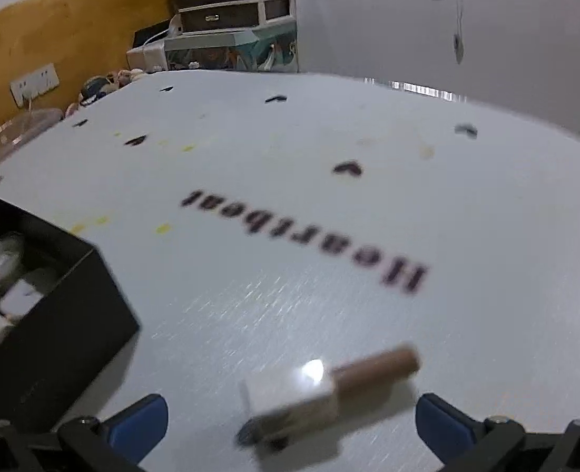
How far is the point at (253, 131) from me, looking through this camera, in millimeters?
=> 446
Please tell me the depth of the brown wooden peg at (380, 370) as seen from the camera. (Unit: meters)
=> 0.172
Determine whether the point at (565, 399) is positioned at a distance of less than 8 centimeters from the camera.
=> No
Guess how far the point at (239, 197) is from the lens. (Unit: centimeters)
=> 33.9
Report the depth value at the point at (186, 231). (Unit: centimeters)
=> 30.9
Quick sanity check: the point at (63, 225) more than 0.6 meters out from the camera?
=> No
